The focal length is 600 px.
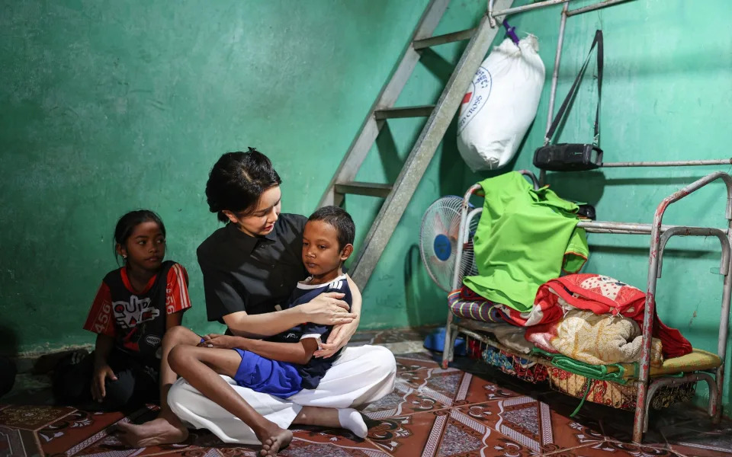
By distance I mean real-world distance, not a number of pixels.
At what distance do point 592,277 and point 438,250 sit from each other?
3.59 ft

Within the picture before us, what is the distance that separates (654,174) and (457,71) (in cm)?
112

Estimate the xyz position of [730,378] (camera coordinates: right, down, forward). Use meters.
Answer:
(1.60, 0.66, 2.61)

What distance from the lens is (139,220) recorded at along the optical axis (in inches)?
99.3

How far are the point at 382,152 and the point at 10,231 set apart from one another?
6.98 feet

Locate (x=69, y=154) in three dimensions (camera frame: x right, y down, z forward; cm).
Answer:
(-146, -37, 294)

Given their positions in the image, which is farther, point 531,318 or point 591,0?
point 591,0

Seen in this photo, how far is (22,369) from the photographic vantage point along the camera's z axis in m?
2.84

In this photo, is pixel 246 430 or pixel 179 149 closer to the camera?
pixel 246 430

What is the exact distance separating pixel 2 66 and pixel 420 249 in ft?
7.72

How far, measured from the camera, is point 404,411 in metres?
2.50

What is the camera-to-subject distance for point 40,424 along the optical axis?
222 centimetres

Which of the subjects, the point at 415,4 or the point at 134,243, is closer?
the point at 134,243

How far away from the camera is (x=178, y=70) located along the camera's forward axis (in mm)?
3152

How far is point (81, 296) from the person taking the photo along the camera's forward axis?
9.93 ft

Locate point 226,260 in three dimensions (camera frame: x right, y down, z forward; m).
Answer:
(-0.50, 0.12, 2.16)

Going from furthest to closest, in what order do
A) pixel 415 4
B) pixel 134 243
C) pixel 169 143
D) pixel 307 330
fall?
1. pixel 415 4
2. pixel 169 143
3. pixel 134 243
4. pixel 307 330

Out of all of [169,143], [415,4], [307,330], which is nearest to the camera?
[307,330]

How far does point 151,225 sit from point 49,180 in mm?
771

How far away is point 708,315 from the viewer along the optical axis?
8.86ft

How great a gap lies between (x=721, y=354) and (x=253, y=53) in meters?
2.75

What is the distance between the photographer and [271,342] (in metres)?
2.10

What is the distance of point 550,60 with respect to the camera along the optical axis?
357cm
